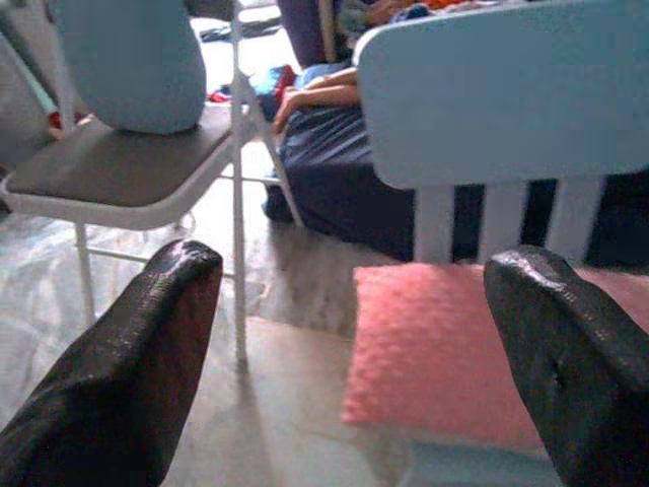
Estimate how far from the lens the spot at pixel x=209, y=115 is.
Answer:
81.8 centimetres
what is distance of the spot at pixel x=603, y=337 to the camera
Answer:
6.1 centimetres
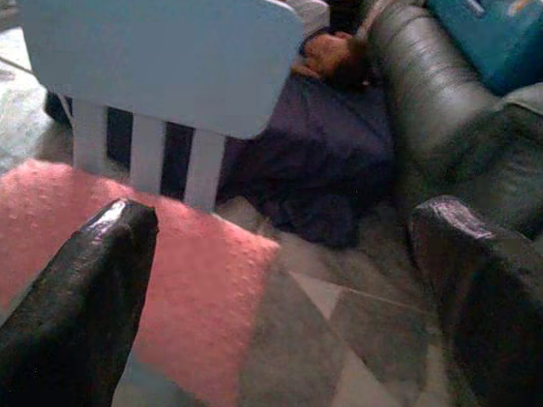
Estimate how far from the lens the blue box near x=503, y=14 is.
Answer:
82.5 centimetres
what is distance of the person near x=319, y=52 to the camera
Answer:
111.8 centimetres
